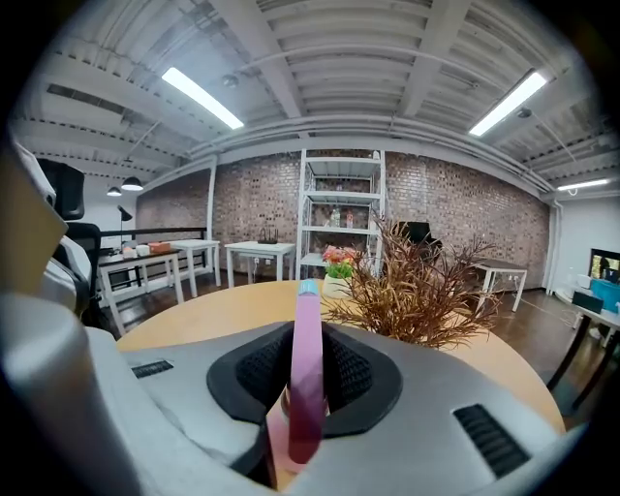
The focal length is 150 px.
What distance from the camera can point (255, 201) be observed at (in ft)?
8.797

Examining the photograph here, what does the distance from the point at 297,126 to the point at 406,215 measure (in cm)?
224.7

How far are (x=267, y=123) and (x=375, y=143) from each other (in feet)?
5.911

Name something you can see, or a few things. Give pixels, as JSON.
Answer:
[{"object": "dried plant", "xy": [421, 291]}, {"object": "pink spray bottle", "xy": [306, 388]}]

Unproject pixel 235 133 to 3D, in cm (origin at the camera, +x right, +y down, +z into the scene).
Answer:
(-134.0, -202.4, 207.4)

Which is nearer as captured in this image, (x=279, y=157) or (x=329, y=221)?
(x=329, y=221)

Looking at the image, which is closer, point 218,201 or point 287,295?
point 287,295

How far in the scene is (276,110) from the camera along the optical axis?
193.0 centimetres

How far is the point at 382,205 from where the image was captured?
5.278ft

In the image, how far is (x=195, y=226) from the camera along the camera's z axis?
309.2cm

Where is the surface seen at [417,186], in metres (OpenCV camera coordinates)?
(1.762, -0.984, 2.014)

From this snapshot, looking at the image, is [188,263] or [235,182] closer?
[188,263]

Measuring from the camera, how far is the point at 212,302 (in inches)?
18.29

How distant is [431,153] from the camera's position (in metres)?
1.844

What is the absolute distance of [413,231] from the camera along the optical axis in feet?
3.745

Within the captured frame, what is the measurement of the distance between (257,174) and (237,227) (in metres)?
1.127

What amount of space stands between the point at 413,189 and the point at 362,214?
0.974 metres

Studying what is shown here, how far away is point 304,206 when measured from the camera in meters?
2.223
